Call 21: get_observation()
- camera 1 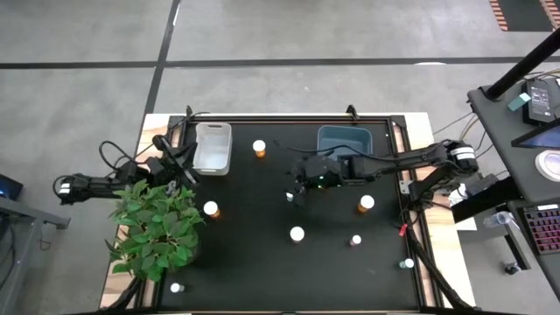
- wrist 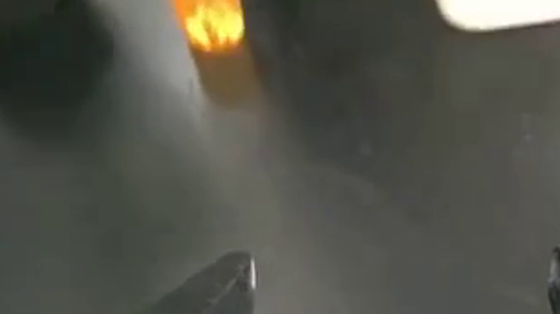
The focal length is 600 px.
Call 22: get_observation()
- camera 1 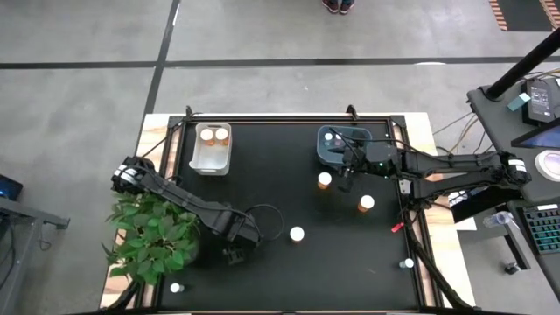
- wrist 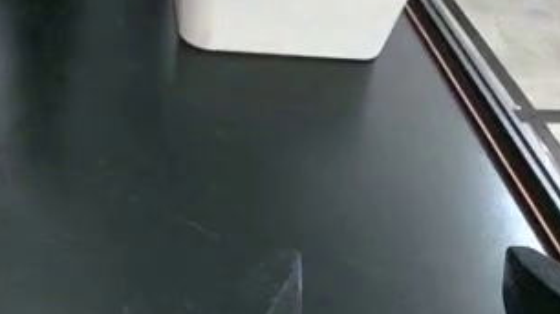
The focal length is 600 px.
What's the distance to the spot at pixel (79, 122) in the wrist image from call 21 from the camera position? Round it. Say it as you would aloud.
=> thirty-seven centimetres
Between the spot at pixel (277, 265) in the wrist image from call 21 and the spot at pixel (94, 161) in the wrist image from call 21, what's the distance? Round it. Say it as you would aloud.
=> thirteen centimetres
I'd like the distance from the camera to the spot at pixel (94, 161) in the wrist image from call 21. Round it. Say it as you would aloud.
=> thirty-five centimetres
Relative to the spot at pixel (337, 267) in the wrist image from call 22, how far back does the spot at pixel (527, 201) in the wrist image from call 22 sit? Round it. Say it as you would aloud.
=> eight centimetres
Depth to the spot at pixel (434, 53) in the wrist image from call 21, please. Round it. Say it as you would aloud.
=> thirty-seven centimetres
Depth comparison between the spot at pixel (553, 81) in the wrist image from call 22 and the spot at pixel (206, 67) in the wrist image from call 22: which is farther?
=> the spot at pixel (553, 81) in the wrist image from call 22
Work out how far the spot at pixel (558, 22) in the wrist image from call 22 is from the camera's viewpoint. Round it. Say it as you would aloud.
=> two hundred sixty-four centimetres
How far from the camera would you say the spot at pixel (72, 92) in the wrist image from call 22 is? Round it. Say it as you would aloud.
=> forty-three centimetres
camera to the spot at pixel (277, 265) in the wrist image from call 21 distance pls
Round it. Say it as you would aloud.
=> thirty centimetres
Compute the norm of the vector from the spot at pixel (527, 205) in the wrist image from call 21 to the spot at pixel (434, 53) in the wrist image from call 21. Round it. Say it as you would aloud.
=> twelve centimetres
